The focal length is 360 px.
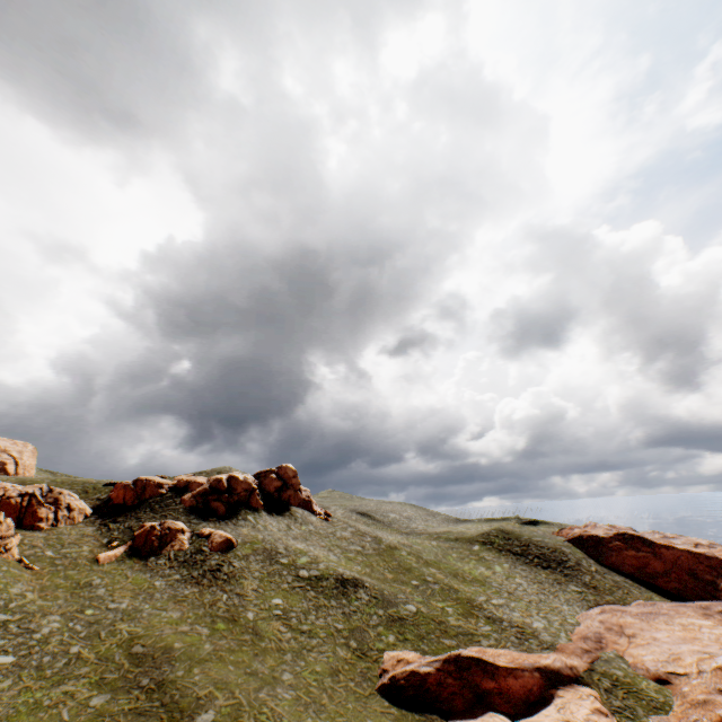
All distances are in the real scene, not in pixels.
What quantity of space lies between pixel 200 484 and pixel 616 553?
227ft

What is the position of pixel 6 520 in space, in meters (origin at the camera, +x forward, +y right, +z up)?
(39.22, -38.54, -17.34)

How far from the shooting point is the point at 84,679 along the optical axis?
971 inches

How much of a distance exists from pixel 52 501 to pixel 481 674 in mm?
52831

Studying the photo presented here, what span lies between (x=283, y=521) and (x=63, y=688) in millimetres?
33716

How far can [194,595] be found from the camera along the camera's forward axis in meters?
36.1

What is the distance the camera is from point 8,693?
22.7 meters

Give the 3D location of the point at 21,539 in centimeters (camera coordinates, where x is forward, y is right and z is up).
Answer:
(3966, -3724, -1964)

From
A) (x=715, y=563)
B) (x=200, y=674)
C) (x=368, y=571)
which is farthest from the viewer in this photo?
(x=715, y=563)

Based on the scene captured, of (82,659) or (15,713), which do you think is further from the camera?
(82,659)

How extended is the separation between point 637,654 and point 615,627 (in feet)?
16.9

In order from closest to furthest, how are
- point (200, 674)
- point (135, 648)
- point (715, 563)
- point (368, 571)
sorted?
1. point (200, 674)
2. point (135, 648)
3. point (368, 571)
4. point (715, 563)

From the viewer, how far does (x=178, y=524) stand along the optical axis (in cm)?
4584

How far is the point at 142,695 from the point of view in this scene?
946 inches

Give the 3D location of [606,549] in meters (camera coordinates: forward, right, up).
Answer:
(61.69, 41.93, -32.29)

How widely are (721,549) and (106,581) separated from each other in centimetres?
9558

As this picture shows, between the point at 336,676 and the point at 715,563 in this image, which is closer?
the point at 336,676

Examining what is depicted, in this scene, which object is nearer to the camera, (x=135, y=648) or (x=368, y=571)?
(x=135, y=648)

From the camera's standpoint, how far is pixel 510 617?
1593 inches

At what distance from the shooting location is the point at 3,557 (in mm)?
34812

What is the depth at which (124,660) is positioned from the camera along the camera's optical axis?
87.8 feet

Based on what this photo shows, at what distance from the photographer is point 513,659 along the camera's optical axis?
31.6 m

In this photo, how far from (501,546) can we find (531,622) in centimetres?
2203
